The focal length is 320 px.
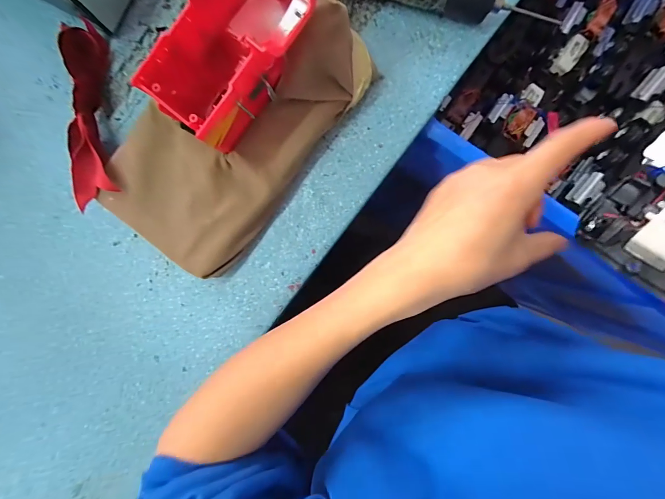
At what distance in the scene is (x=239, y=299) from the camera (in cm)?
29.7

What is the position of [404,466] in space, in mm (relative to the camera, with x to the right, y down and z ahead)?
(45, 134, 200)

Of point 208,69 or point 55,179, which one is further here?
point 55,179

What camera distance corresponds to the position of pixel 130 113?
296 millimetres

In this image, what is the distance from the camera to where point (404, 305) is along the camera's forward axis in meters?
0.18

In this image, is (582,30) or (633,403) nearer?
(633,403)

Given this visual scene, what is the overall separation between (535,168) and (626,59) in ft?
1.57

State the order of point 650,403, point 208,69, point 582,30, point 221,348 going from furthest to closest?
point 582,30
point 221,348
point 208,69
point 650,403

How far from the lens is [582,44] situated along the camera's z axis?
18.04 inches

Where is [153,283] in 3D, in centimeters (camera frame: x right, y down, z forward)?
(-16.2, 3.1, 29.5)

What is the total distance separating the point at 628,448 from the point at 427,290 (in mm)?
120

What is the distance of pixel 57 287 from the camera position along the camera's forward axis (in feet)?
0.96

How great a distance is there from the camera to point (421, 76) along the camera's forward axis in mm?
293

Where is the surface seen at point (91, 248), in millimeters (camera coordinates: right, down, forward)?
(-219, -1, 297)

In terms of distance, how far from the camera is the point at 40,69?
0.29 metres

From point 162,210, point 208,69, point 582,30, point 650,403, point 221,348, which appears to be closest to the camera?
point 650,403

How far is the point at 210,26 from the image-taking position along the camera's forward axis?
212 mm

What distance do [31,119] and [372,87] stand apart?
30.4 centimetres

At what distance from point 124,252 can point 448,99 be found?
17.77 inches

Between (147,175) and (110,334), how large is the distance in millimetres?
150

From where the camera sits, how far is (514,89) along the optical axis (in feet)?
1.52

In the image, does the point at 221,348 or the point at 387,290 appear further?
the point at 221,348

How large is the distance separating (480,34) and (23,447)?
0.56 metres
